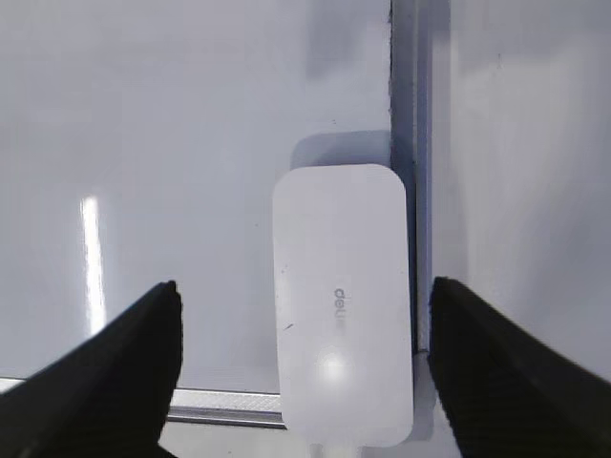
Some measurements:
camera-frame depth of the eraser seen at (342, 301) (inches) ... 9
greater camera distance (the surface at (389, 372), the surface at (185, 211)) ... surface at (185, 211)
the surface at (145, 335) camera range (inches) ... 4
